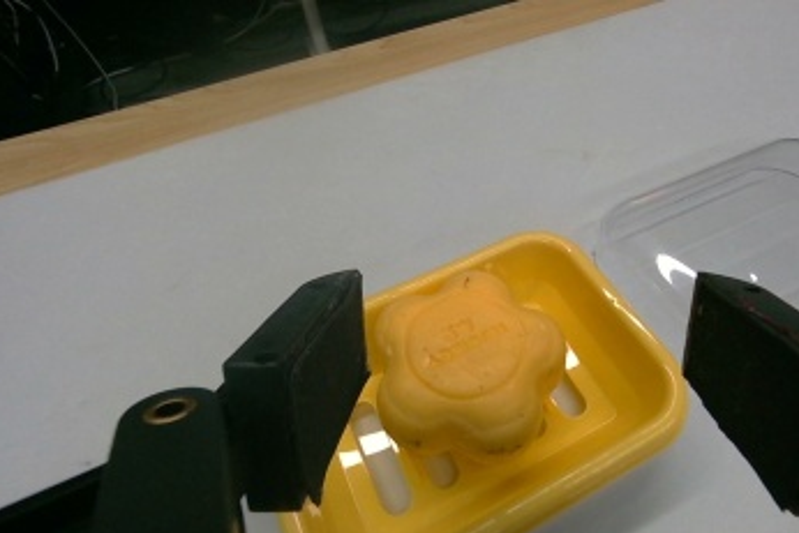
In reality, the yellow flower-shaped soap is 0.055m wide.
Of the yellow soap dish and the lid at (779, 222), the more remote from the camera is the lid.
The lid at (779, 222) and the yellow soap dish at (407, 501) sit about 0.217m from each other.
